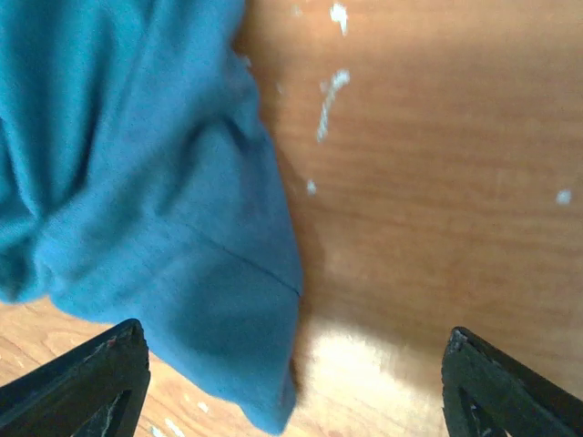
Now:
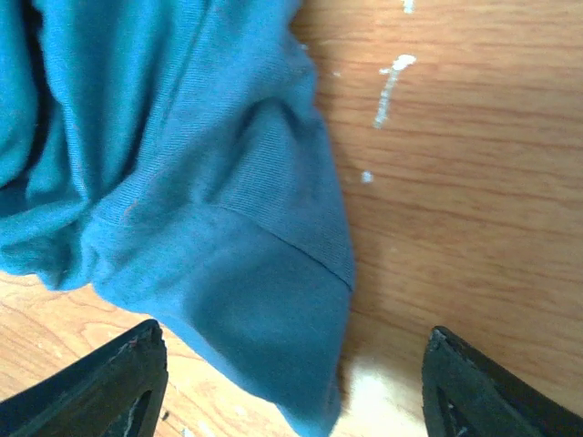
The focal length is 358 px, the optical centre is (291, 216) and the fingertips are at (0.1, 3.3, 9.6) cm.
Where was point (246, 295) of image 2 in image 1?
[201, 305]
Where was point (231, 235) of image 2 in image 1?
[185, 247]
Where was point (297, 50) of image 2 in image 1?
[239, 69]
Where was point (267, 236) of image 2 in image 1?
[217, 249]
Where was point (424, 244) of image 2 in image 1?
[364, 249]
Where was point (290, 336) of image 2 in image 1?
[244, 342]
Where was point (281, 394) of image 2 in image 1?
[240, 394]
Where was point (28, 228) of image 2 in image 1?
out of view
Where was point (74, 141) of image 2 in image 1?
[19, 159]
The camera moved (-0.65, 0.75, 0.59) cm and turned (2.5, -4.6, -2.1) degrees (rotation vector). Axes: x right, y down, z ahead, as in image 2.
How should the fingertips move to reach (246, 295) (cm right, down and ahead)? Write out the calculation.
Match in image 1: (201, 305)
Lens distortion: small
Without the rotation = (201, 305) rotated by (-2.5, 4.6, 2.1) degrees = (227, 317)
Parallax in y = 317 - 295 = 22 px
Pixels from centre = 317 - 216 = 101 px
Depth = (focal length * move down - pixels from centre * move ahead) / parallax = (358 * 0.75 - 101 * 0.59) / 22 = (268.5 - 59.59) / 22 = 208.91 / 22 = 9.5 cm
Right of the camera = (x - centre x) * depth / focal length = (246 - 291) * 9.5 / 358 = -1.2 cm
Down from the camera = (y - centre y) * depth / focal length = (295 - 216) * 9.5 / 358 = 2.1 cm
From the fingertips = (right, down, depth) - fingertips = (-1.2, 2.1, 9.5) - (0.1, 3.3, 9.6) = (-1.3, -1.2, -0.1) cm
Between the fingers? maybe
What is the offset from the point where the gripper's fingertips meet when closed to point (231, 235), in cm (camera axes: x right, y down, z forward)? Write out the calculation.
Match in image 1: (185, 247)
Lens distortion: small
Without the rotation = (185, 247) rotated by (-2.5, 4.6, 2.1) degrees = (214, 259)
Parallax in y = 259 - 235 = 24 px
Pixels from centre = 259 - 216 = 43 px
Depth = (focal length * move down - pixels from centre * move ahead) / parallax = (358 * 0.75 - 43 * 0.59) / 24 = (268.5 - 25.37) / 24 = 243.13 / 24 = 10.1 cm
Right of the camera = (x - centre x) * depth / focal length = (231 - 291) * 10.1 / 358 = -1.7 cm
Down from the camera = (y - centre y) * depth / focal length = (235 - 216) * 10.1 / 358 = 0.5 cm
From the fingertips = (right, down, depth) - fingertips = (-1.7, 0.5, 10.1) - (0.1, 3.3, 9.6) = (-1.8, -2.8, 0.5) cm
Between the fingers? no
